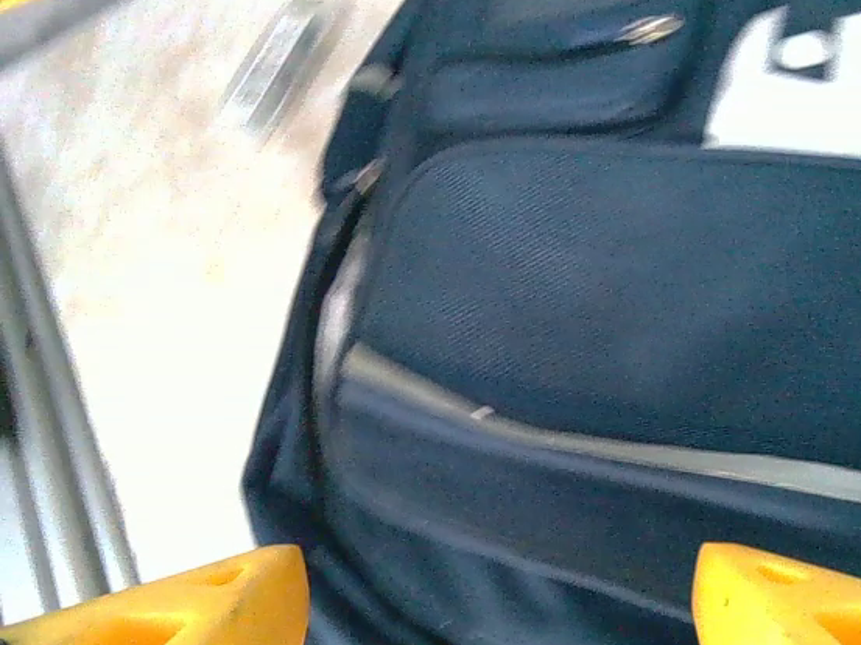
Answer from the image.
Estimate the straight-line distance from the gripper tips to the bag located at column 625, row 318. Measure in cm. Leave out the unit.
13.8
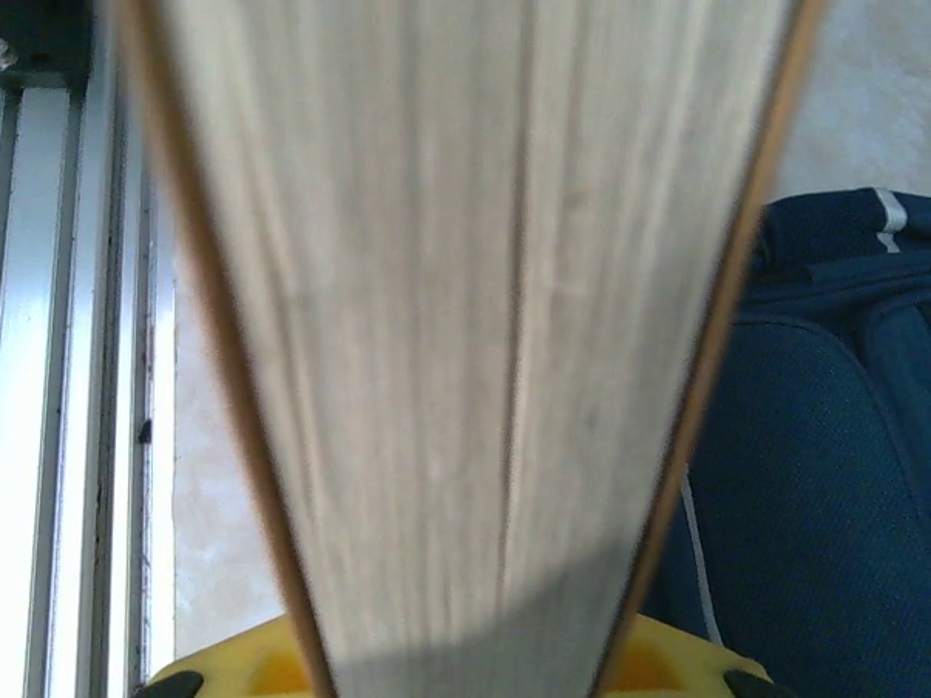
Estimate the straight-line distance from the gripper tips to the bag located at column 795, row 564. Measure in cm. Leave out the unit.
19.3
